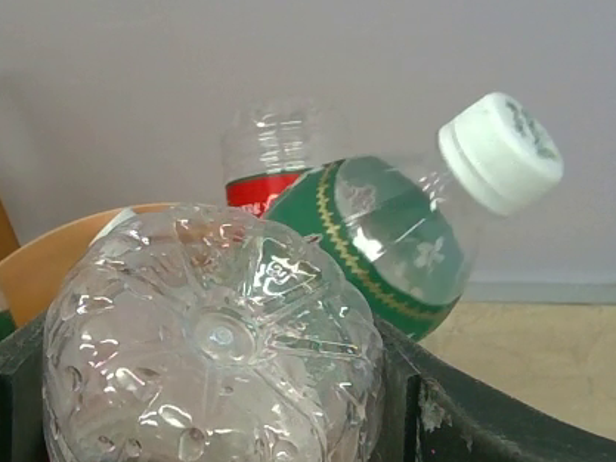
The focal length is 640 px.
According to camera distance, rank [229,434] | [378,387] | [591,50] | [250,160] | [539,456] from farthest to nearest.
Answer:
1. [591,50]
2. [250,160]
3. [378,387]
4. [229,434]
5. [539,456]

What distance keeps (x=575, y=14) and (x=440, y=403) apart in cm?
42.3

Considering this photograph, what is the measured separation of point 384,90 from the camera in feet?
1.591

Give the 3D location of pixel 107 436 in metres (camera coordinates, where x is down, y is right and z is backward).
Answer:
(0.032, -0.031, -0.095)

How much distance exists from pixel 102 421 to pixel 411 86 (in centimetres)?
42.4

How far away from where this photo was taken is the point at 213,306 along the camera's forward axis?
0.365 ft

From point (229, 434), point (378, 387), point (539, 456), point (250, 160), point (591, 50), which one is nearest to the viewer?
point (539, 456)

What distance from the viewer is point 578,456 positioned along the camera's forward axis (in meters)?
0.071

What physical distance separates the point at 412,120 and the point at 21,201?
0.340 metres

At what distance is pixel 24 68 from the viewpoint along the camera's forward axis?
0.442m

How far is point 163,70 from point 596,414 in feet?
1.478

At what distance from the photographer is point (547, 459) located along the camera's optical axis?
68mm

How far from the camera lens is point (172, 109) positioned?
0.481m

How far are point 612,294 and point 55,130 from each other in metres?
0.539

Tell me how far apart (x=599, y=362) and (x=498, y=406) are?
56.2 cm

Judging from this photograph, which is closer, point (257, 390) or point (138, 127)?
point (257, 390)

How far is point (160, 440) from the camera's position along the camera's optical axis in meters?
0.095

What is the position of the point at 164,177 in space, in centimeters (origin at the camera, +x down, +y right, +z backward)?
(-4.5, -12.2, -53.5)

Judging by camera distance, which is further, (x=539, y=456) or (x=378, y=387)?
(x=378, y=387)

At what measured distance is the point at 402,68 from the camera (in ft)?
1.545

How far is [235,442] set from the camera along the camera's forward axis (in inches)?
3.83

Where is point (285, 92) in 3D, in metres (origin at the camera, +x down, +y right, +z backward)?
(-0.102, -0.018, -0.479)
